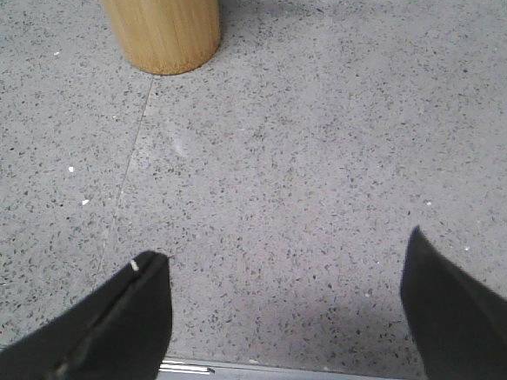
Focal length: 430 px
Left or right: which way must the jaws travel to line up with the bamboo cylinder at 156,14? Left
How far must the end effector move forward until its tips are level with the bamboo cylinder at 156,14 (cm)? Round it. Approximately 20 cm
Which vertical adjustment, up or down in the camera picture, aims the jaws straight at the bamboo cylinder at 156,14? Up
